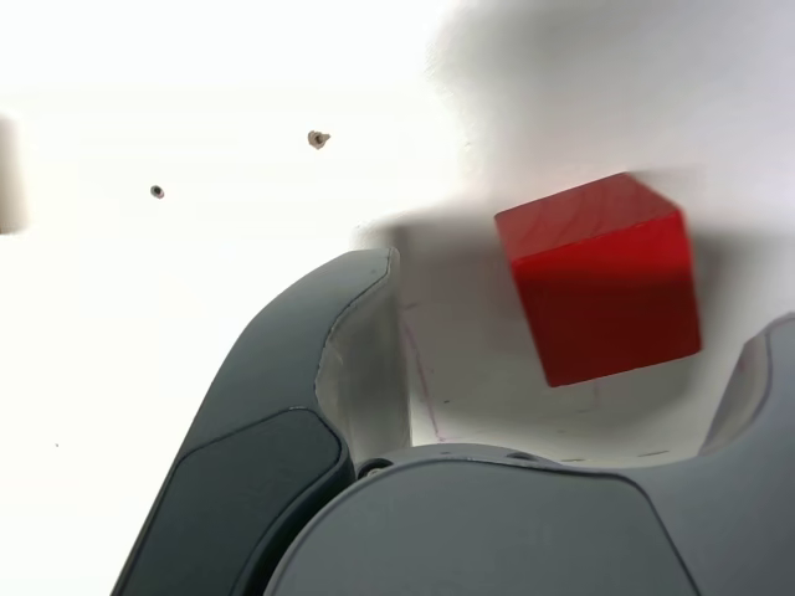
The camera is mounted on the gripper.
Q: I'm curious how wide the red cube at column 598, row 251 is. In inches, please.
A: About 1.6 in.
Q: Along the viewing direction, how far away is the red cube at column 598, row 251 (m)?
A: About 0.116 m.
